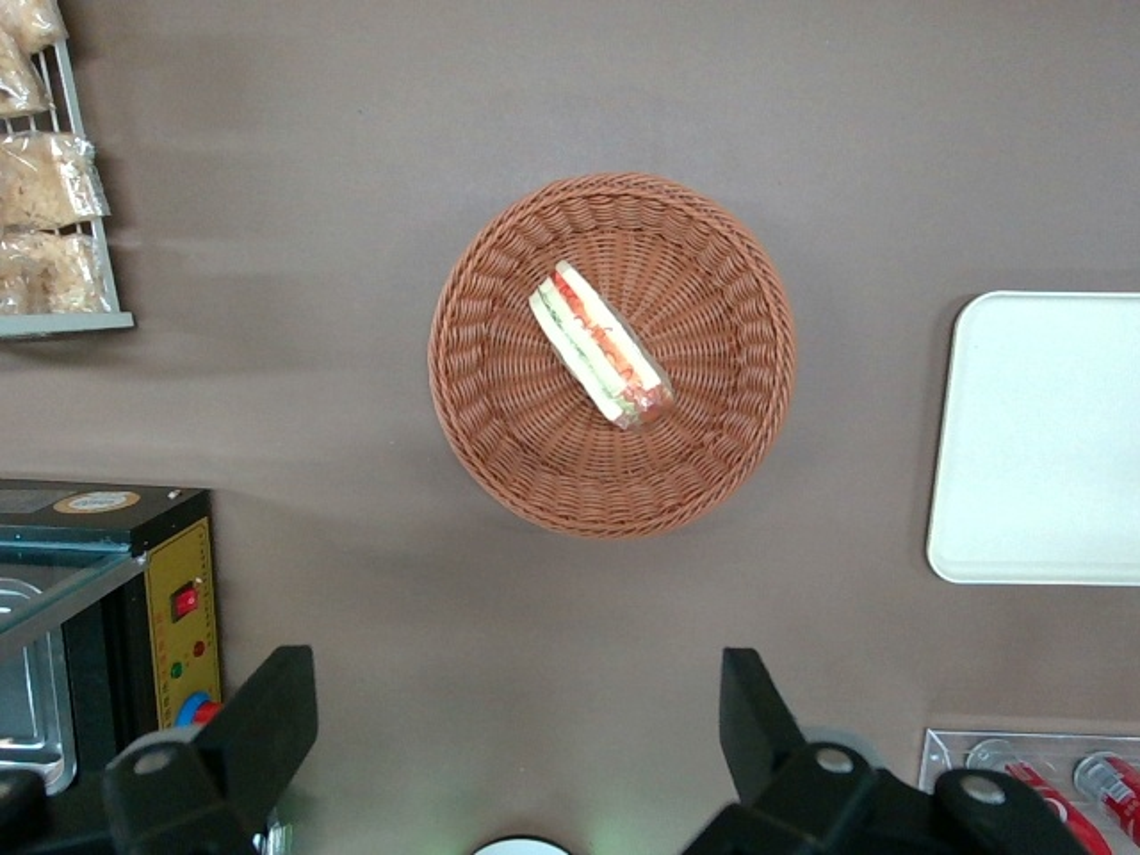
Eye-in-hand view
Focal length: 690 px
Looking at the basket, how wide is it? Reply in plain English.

0.293m wide.

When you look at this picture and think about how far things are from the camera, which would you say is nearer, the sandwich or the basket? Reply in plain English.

The sandwich, it seems.

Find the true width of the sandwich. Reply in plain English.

I'd estimate 0.052m.

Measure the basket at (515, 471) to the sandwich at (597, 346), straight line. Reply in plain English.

I get 0.150m.

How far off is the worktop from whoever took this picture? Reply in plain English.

Approximately 0.569m.

